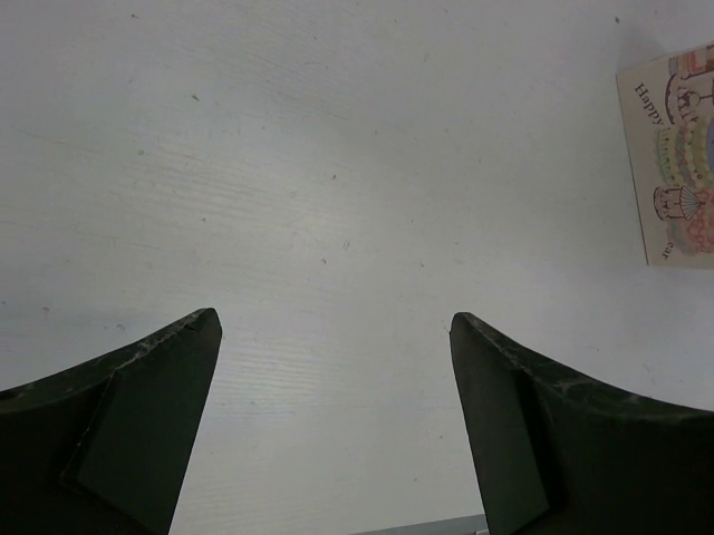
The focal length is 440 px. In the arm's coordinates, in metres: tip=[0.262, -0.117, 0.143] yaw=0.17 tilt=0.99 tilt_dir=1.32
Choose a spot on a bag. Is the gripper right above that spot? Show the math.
Bag: at (674, 167)
Where the gripper would land: (226, 297)
Offset right in the image: about 0.416 m
Offset up in the image: about 0.115 m
Image right, in the arm's axes = (cos(yaw), sin(yaw)) = (cos(0.17), sin(0.17)) = (0.986, 0.169)
Image up, in the arm's axes = (-sin(yaw), cos(yaw)) = (-0.169, 0.986)
Move = offset right * image right + offset up * image up = 0.416 * (0.986, 0.169) + 0.115 * (-0.169, 0.986) = (0.391, 0.184) m
Goal = tip + move = (0.262, -0.117) + (0.391, 0.184) = (0.653, 0.067) m
Distance to move = sqrt(0.391^2 + 0.184^2) = 0.432 m
Lined up (within 0.02 m)? 0.432 >= 0.02, so no
